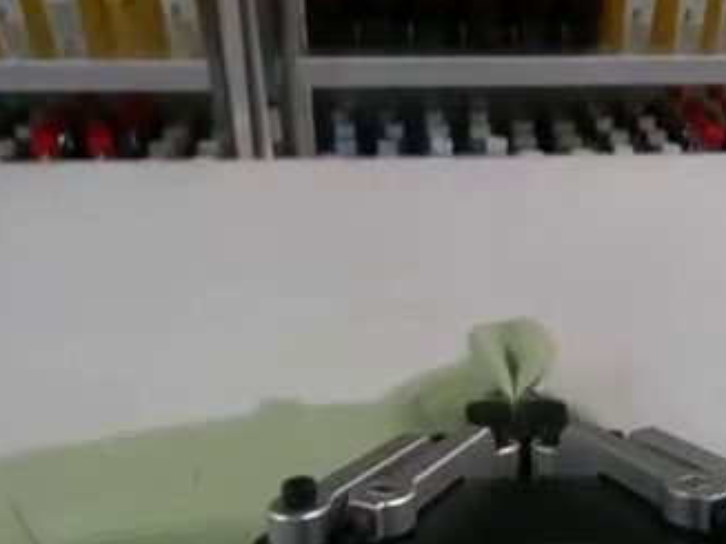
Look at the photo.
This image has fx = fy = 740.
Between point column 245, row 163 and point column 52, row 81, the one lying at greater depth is point column 52, row 81.
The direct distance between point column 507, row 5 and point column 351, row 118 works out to 352 mm.
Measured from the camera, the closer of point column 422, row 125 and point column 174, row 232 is point column 174, row 232.
